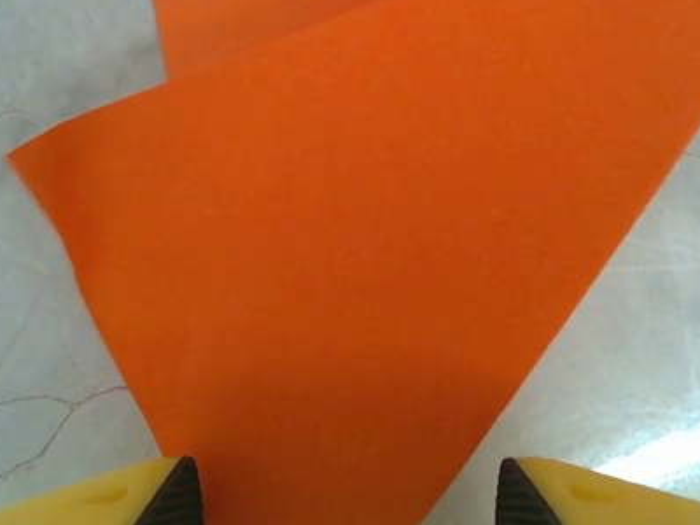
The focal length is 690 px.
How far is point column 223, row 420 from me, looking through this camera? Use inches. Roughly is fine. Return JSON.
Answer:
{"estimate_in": 4}
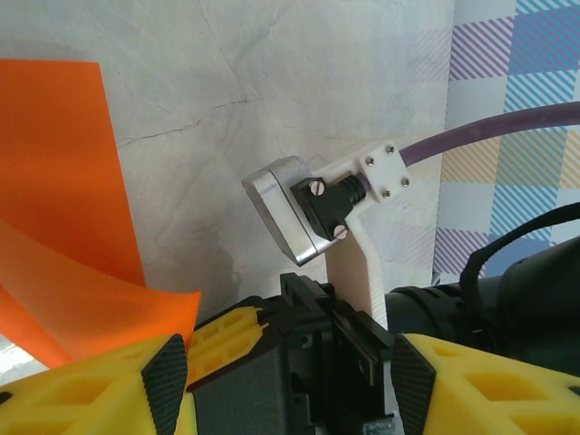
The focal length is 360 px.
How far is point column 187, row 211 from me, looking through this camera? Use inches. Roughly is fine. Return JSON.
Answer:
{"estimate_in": 7}
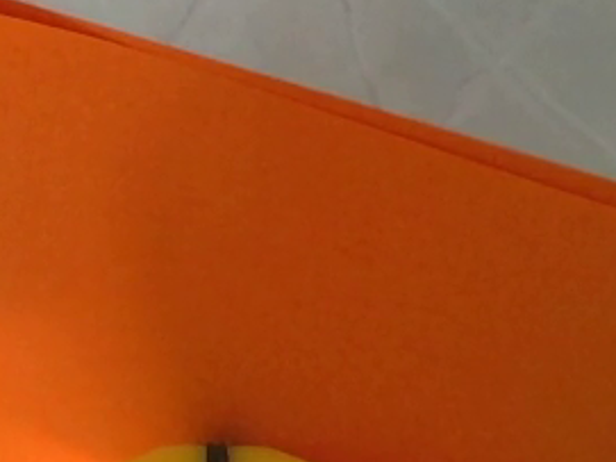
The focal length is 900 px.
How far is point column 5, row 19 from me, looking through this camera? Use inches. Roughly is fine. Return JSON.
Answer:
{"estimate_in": 3}
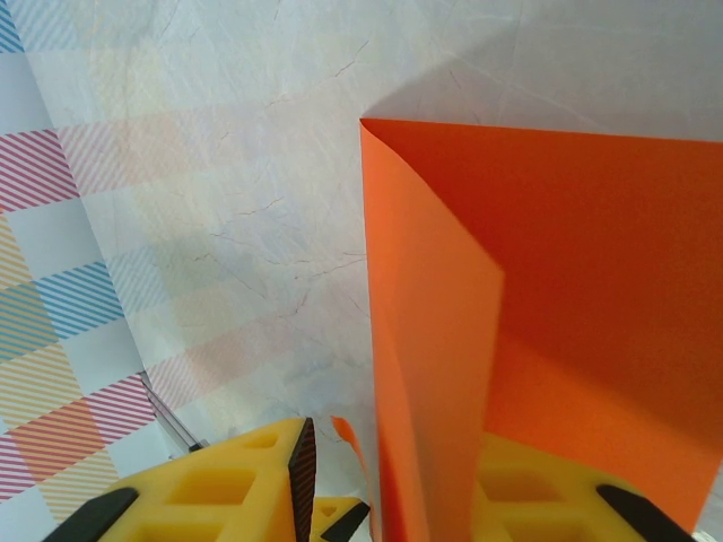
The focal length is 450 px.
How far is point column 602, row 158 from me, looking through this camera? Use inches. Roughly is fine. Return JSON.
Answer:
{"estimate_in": 3}
